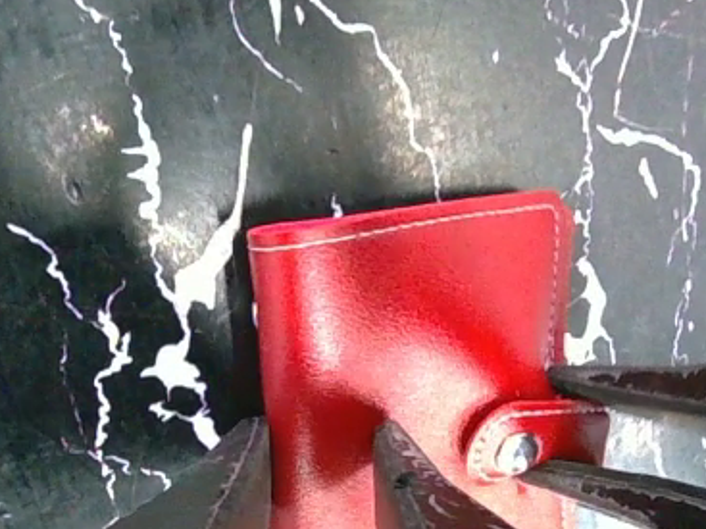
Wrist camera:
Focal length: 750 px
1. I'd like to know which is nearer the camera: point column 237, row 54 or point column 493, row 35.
point column 237, row 54
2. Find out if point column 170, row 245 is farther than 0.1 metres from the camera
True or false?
true
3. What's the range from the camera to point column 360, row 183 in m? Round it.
0.15 metres
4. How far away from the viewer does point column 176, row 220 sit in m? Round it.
0.13 metres
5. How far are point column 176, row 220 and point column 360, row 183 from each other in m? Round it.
0.04 metres
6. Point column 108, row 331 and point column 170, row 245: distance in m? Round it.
0.02 metres
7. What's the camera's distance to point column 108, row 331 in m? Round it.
0.13 metres
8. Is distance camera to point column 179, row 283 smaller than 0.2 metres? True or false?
true
